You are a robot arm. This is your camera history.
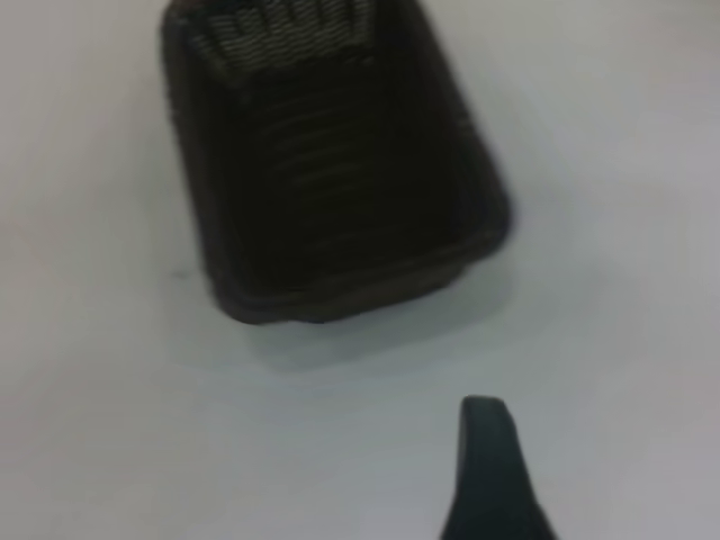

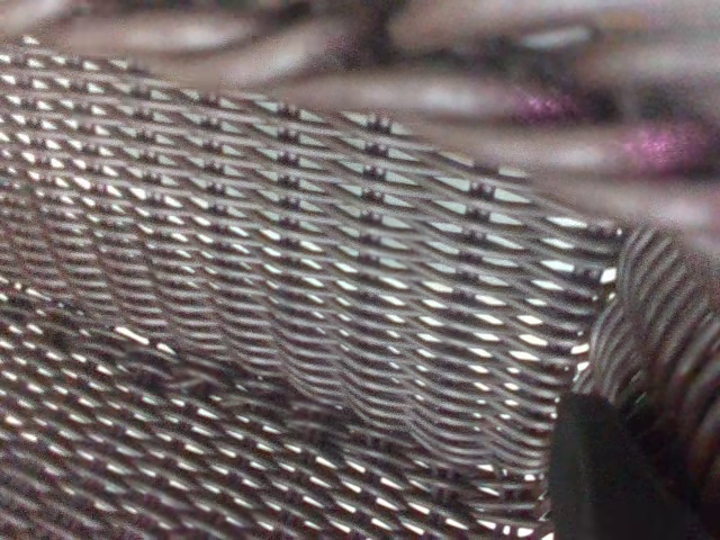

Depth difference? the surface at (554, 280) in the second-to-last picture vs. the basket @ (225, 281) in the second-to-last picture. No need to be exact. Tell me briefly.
Looks like 95 millimeters.

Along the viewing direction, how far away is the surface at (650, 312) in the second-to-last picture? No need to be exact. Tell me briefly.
About 488 millimeters from the camera.

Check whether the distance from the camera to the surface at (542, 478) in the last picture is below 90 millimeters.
No.

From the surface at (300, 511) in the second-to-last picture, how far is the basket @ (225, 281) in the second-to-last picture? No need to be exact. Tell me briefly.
approx 158 millimeters

